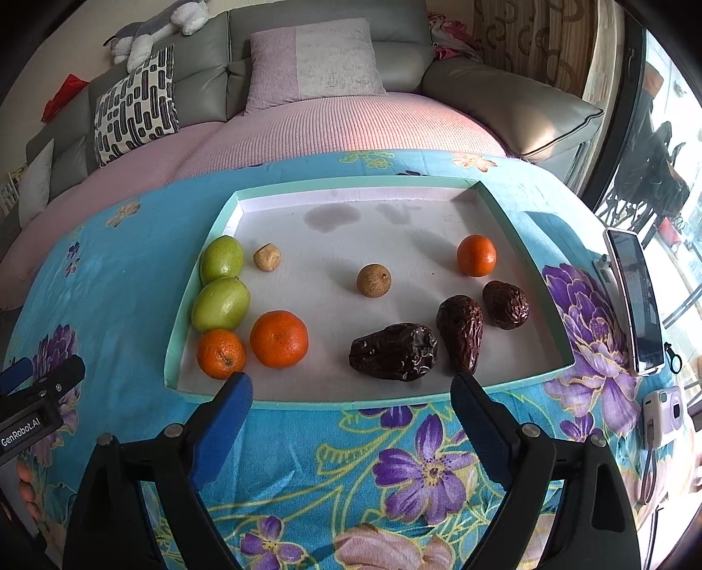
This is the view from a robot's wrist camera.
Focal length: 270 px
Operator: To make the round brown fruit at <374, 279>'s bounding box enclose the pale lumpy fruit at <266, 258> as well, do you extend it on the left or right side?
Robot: left
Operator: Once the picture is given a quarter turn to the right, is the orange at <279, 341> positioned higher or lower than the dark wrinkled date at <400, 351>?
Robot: higher
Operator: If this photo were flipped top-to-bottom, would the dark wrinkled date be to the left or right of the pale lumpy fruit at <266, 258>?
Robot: right
